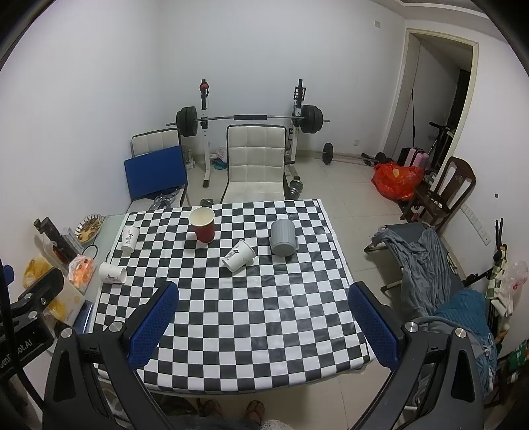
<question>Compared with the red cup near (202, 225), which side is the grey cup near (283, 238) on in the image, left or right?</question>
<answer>Right.</answer>
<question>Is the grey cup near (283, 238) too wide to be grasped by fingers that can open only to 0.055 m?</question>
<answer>Yes.</answer>
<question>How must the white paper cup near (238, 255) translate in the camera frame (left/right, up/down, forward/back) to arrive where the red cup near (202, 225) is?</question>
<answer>0.122 m left; 0.095 m up; 0.025 m forward.</answer>
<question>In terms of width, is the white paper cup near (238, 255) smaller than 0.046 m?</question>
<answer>No.</answer>
